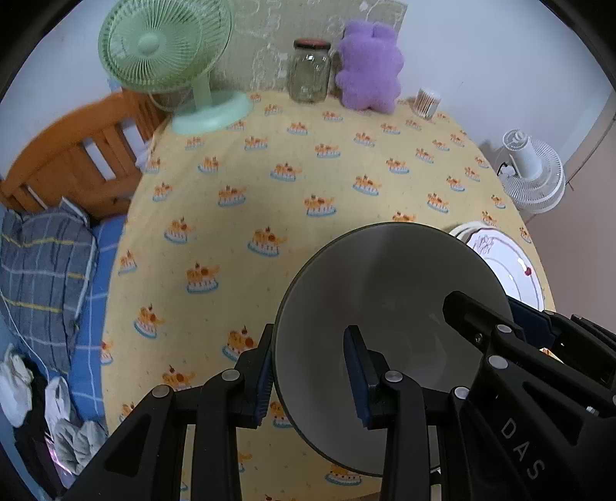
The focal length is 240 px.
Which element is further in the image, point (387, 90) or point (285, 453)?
point (387, 90)

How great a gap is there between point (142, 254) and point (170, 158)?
0.182 metres

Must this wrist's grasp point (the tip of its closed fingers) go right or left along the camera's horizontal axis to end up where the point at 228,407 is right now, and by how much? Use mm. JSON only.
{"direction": "left", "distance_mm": 25}

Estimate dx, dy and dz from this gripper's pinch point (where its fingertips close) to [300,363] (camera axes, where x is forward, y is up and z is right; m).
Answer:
(-0.027, -0.009, -0.004)

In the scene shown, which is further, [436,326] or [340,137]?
[340,137]

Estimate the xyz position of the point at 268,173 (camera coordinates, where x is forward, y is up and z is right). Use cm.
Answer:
(30.9, 13.4, -5.8)

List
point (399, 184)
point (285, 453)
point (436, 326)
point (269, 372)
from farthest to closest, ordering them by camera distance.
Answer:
point (399, 184), point (285, 453), point (436, 326), point (269, 372)

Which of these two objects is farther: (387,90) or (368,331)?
(387,90)

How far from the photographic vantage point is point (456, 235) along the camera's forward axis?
0.247m

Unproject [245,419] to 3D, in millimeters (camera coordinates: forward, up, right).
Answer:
(62, -47, -20)

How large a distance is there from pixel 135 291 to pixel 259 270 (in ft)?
0.514

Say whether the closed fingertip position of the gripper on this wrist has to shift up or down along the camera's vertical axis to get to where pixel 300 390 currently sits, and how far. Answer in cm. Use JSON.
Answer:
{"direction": "down", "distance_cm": 2.0}

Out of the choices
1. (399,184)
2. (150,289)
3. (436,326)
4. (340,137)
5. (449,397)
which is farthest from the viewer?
(340,137)

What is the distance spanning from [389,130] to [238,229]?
13.63 inches

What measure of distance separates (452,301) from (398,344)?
49 mm

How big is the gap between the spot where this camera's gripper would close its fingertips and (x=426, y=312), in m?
0.073

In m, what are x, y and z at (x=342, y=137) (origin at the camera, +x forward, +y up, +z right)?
(0.359, 0.226, 0.055)

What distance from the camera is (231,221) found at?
0.272m

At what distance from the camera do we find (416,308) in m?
0.135

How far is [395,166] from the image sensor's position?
0.339m

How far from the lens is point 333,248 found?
113 millimetres

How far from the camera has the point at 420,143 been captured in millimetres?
379

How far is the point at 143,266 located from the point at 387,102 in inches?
20.55

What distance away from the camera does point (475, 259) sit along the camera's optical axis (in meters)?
0.108

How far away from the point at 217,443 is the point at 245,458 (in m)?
0.187

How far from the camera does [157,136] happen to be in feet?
1.337

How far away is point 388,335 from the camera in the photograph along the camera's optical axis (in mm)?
141
